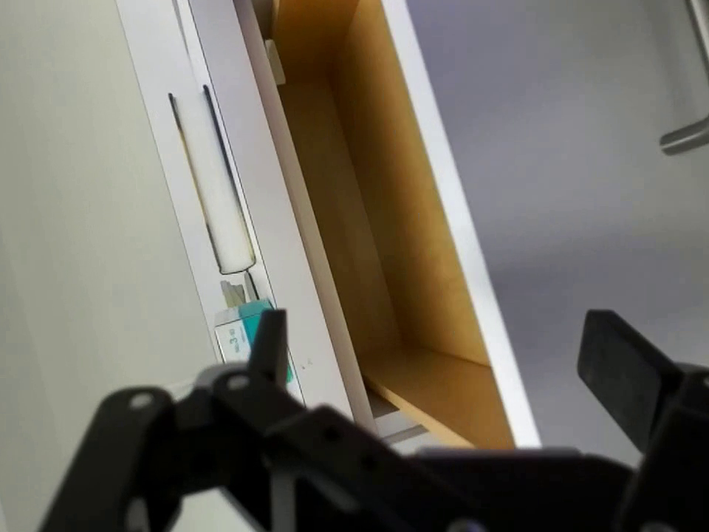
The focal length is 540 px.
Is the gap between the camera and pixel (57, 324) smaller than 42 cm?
No.

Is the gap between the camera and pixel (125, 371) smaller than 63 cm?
No.

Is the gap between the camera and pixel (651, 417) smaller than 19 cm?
Yes.

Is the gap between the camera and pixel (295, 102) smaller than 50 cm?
No.

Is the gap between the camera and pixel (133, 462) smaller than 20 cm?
Yes.

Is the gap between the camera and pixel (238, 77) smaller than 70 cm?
Yes.

